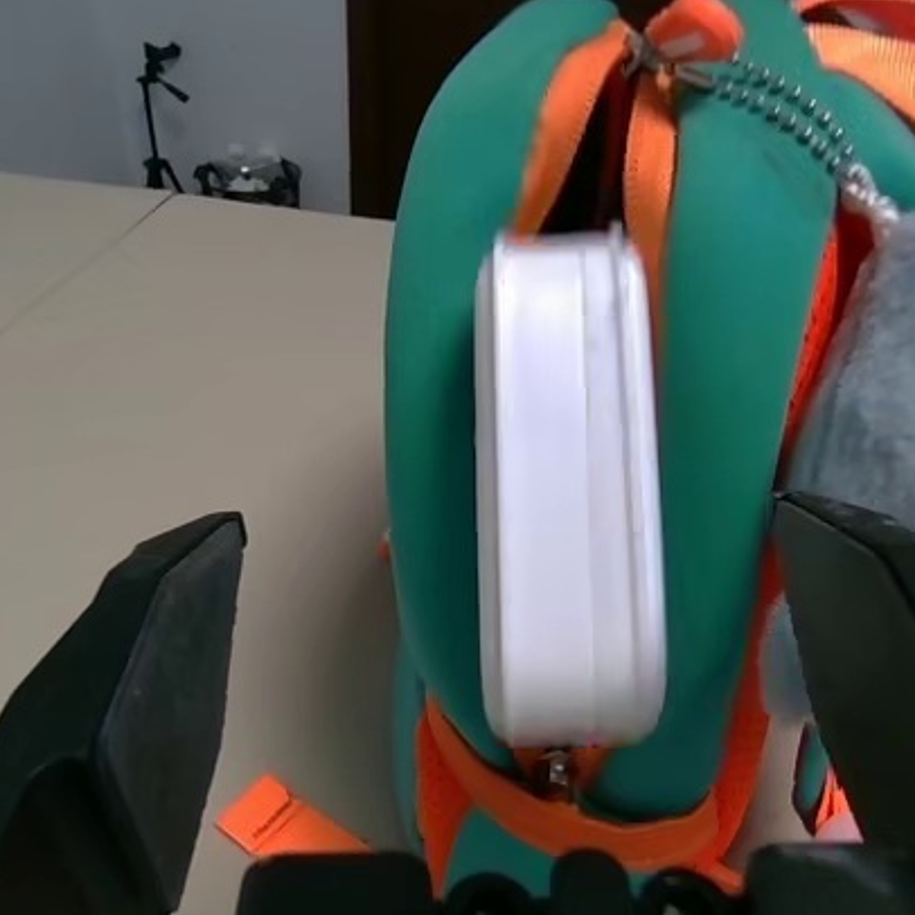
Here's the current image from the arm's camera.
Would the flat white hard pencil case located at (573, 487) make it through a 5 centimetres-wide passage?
Yep
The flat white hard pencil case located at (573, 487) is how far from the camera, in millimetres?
147
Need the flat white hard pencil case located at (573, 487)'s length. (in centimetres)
8.9
